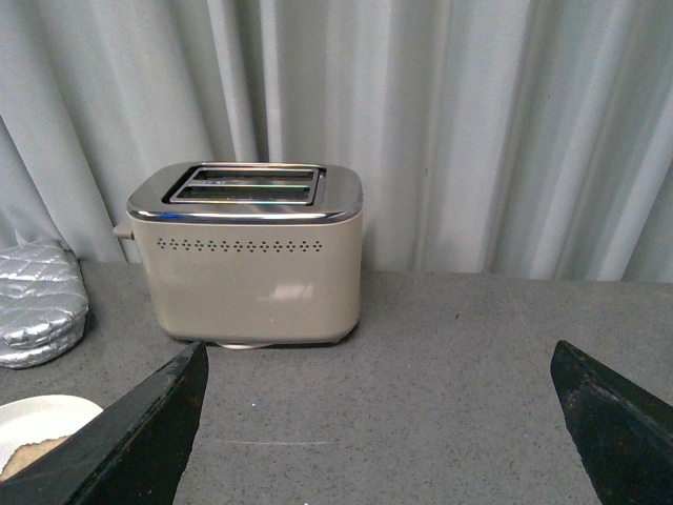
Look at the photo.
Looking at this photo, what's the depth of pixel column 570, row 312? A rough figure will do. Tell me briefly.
Around 22 inches.
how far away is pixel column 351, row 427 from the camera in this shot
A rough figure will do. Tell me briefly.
I'd estimate 16 inches.
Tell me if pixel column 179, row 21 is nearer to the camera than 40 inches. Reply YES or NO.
YES
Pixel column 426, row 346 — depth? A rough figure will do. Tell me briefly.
It's about 20 inches away.
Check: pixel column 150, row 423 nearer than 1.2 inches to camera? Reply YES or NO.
NO
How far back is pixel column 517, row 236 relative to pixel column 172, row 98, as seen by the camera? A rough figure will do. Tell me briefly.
Approximately 5 inches.
